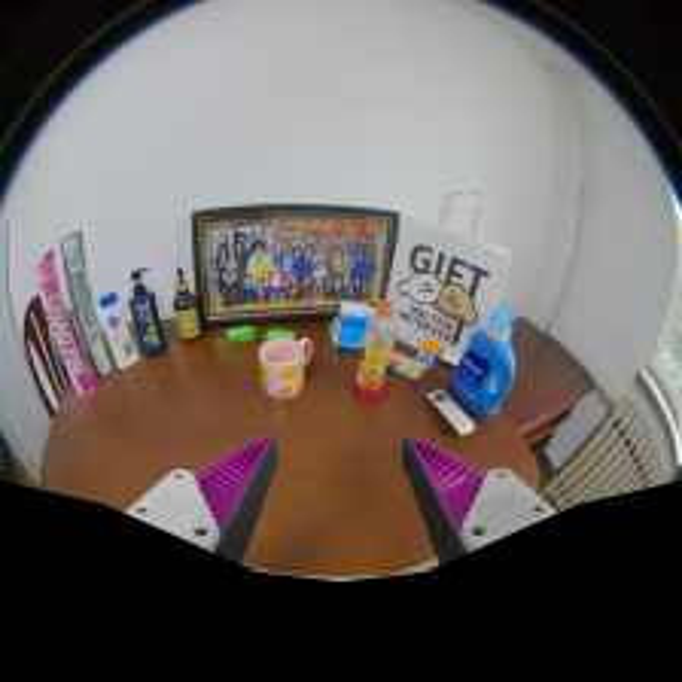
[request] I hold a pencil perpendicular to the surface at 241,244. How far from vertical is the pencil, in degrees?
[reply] 80
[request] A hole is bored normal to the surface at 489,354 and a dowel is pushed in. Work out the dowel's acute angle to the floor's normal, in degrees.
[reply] 82
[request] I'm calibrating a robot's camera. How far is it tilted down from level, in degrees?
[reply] 33
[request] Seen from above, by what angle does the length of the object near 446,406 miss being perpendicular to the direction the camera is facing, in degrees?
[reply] 66
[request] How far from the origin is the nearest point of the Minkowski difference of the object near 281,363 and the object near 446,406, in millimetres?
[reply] 274
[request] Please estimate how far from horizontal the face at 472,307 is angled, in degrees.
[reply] 88
